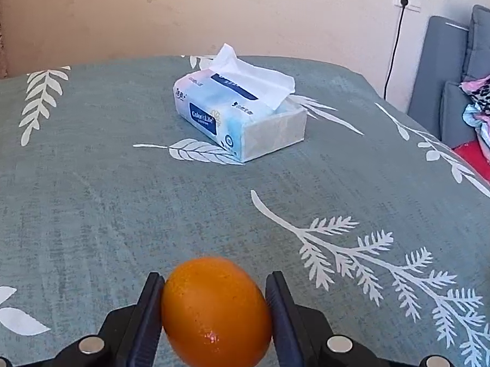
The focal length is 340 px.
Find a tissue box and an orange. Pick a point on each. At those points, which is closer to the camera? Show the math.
Tissue box: pixel (220, 107), depth ~ 32.1 cm
Orange: pixel (214, 309), depth ~ 10.2 cm
Comparison: 10.2 < 32.1
Closer to the camera: orange
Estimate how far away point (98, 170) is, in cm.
30.0
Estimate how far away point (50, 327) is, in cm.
18.2
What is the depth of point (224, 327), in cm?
10.0
